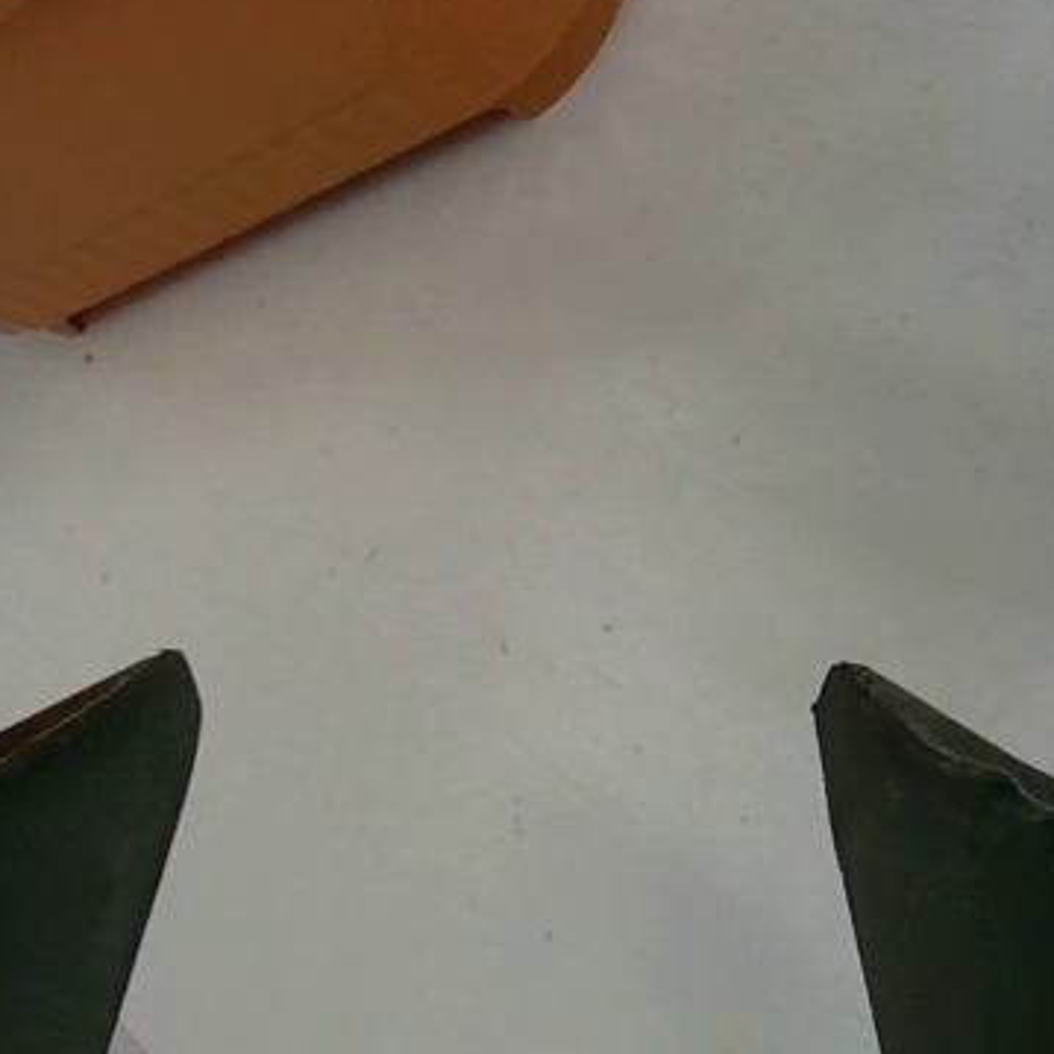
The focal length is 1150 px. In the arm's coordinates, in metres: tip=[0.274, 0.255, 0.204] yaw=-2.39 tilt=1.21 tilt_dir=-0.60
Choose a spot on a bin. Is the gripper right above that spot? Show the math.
Bin: pixel (204, 77)
Going straight down, the gripper lands at: (891, 783)
Offset right in the picture ≈ -0.167 m
Offset up in the picture ≈ 0.212 m
Picture right, in the arm's axes = (cos(yaw), sin(yaw)) = (cos(-2.39), sin(-2.39)) = (-0.731, -0.683)
Picture up, in the arm's axes = (-sin(yaw), cos(yaw)) = (0.683, -0.731)
Move = offset right · picture right + offset up · picture up = -0.167 · (-0.731, -0.683) + 0.212 · (0.683, -0.731) = (0.267, -0.041) m
Goal = tip + move = (0.274, 0.255) + (0.267, -0.041) = (0.541, 0.214) m
Length of the move = √(0.267² + (-0.041)²) = 0.270 m
Lined up (within 0.02 m)? 0.270 ≥ 0.02, so no
